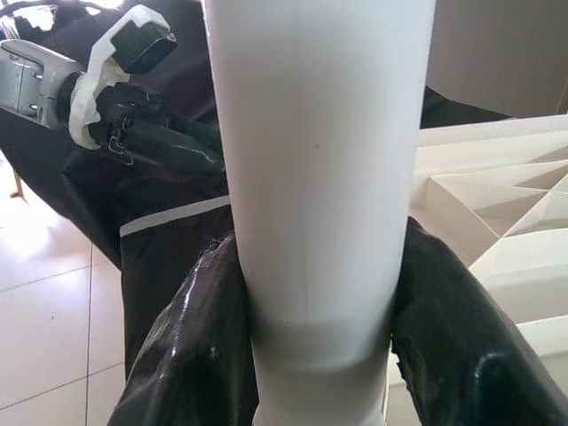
Euclidean pixel x=451, y=169–pixel x=354, y=367 (centimeters) = 31.4
Euclidean pixel x=542, y=280–pixel x=272, y=246 (centimeters) = 24.8
Euclidean pixel x=42, y=89–pixel x=434, y=300 (centimeters) = 32.5
pixel x=451, y=169 observed depth (centimeters) = 34.4
